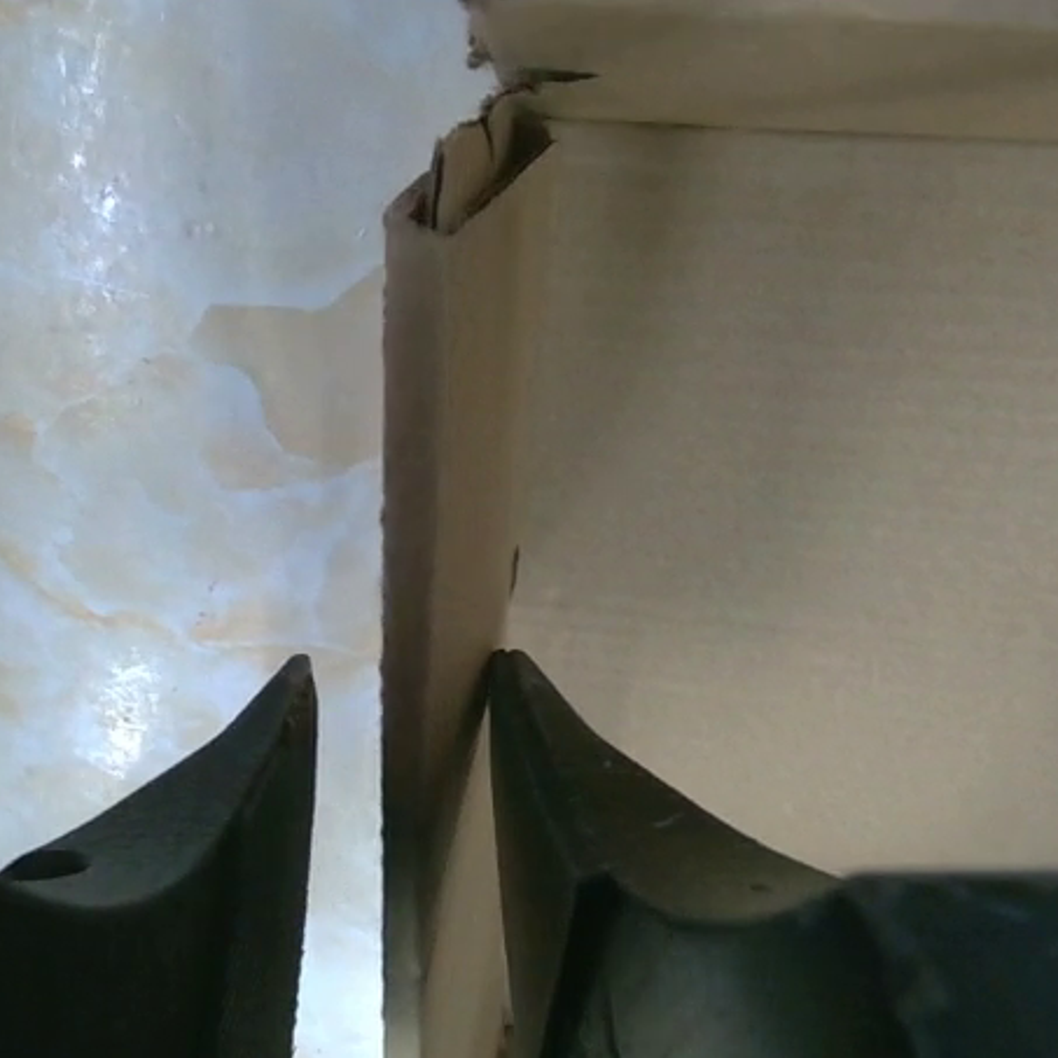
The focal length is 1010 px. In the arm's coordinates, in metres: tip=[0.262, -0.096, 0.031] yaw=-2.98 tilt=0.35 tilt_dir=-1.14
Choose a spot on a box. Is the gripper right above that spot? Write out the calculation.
Box: pixel (884, 265)
Spot straight below the gripper: (409, 675)
Offset right in the picture ≈ 0.059 m
Offset up in the picture ≈ 0.058 m
Picture right, in the arm's axes = (cos(yaw), sin(yaw)) = (cos(-2.98), sin(-2.98)) = (-0.987, -0.161)
Picture up, in the arm's axes = (-sin(yaw), cos(yaw)) = (0.161, -0.987)
Move = offset right × picture right + offset up × picture up = 0.059 × (-0.987, -0.161) + 0.058 × (0.161, -0.987) = (-0.049, -0.067) m
Target = tip + move = (0.262, -0.096) + (-0.049, -0.067) = (0.213, -0.163) m
Length of the move = √((-0.049)² + (-0.067)²) = 0.083 m
Lined up (within 0.02 m)? 0.083 ≥ 0.02, so no
